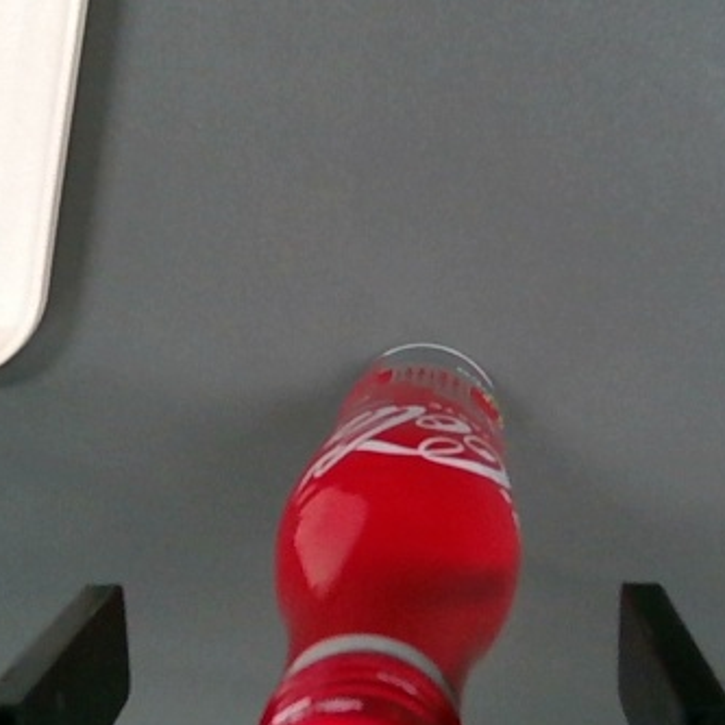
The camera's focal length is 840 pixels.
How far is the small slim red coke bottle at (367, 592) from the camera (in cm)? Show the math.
Actual size ~ 4.3 cm
Opposite edges: (278, 580), (506, 612)
Size in pixels = sqrt((506 - 278)**2 + (612 - 580)**2) = 230 px
Distance from the camera = focal length * actual size / size in pixels = 840 * 4.3 / 230 = 15.7 cm
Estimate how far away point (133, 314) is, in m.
0.28
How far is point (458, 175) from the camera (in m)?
0.27
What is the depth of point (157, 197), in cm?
27.7
